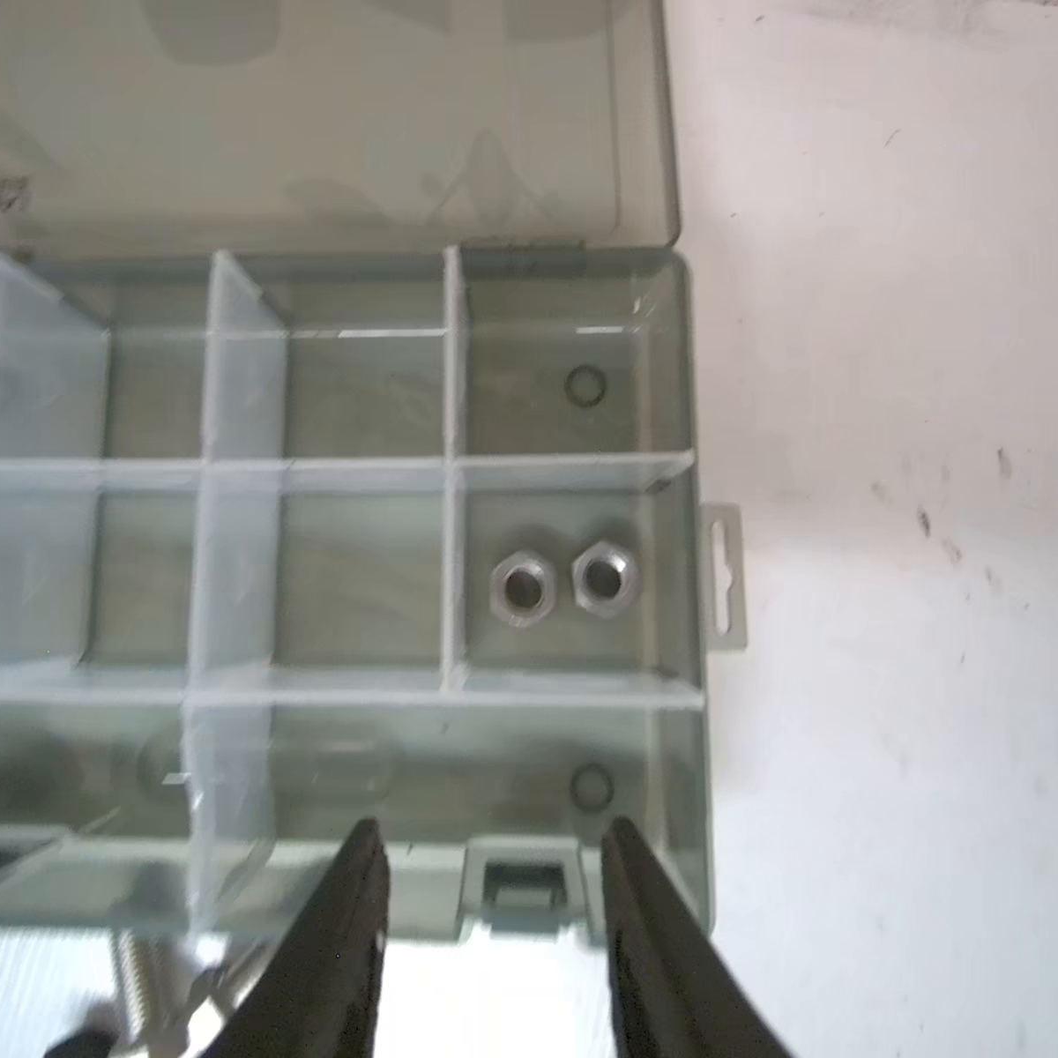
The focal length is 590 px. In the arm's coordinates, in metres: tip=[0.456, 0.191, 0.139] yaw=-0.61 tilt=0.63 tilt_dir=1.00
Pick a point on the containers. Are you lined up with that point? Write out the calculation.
Containers: at (360, 567)
Going straight down, the gripper lands at: (491, 734)
Offset right in the picture ≈ -0.050 m
Offset up in the picture ≈ 0.056 m
Picture right, in the arm's axes = (cos(yaw), sin(yaw)) = (cos(-0.61), sin(-0.61)) = (0.820, -0.573)
Picture up, in the arm's axes = (-sin(yaw), cos(yaw)) = (0.573, 0.820)
Move = offset right * picture right + offset up * picture up = -0.050 * (0.820, -0.573) + 0.056 * (0.573, 0.820) = (-0.009, 0.075) m
Target = tip + move = (0.456, 0.191) + (-0.009, 0.075) = (0.447, 0.266) m
Length of the move = sqrt((-0.009)^2 + 0.075^2) = 0.076 m
Lined up (within 0.02 m)? 0.076 >= 0.02, so no
